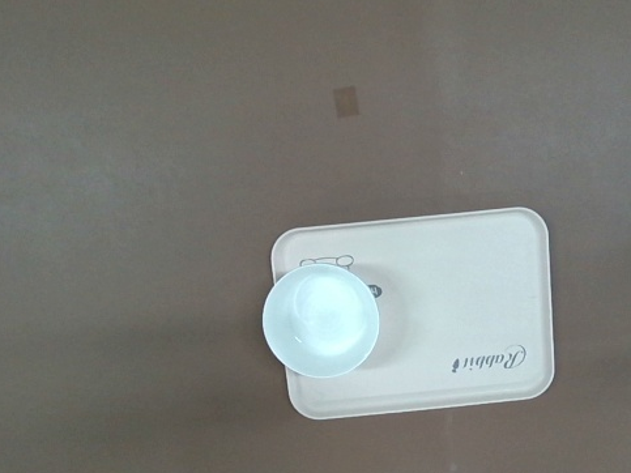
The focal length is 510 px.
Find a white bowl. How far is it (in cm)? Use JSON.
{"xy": [322, 311], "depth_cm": 55.7}
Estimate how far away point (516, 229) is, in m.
0.561
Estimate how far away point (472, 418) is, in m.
0.596
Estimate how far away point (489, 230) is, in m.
0.561
